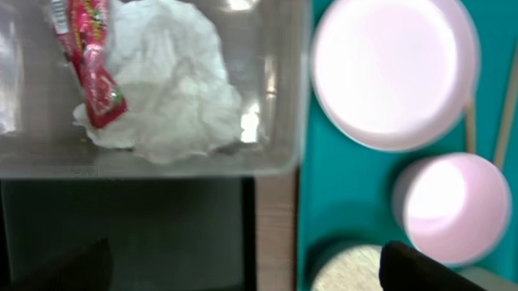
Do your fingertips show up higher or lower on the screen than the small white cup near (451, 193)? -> The fingertips are lower in the image.
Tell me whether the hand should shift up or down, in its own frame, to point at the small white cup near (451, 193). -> Go down.
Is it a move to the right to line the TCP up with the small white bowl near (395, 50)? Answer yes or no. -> Yes
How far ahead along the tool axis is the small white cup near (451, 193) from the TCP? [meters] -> 0.232 meters or so.
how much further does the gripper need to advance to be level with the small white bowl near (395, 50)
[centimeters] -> Close to 28.3 centimeters.
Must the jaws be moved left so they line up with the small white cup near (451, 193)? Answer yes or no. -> No
